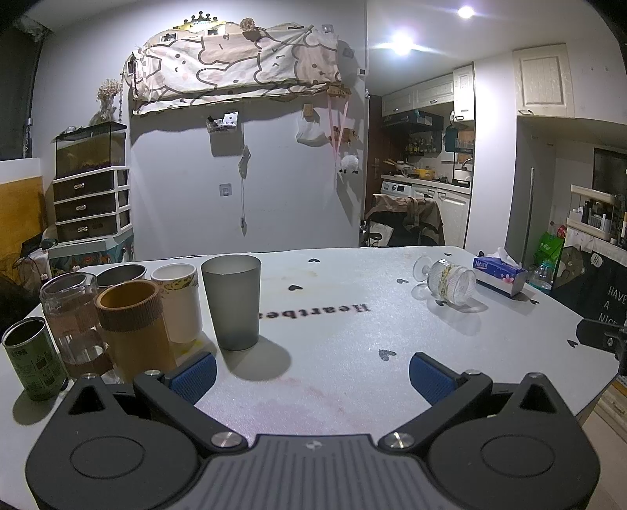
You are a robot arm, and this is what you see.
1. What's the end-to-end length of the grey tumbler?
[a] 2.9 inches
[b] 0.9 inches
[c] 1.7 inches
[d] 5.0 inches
d
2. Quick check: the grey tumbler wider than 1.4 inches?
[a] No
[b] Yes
b
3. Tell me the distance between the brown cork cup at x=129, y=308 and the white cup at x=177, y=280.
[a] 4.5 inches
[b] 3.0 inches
a
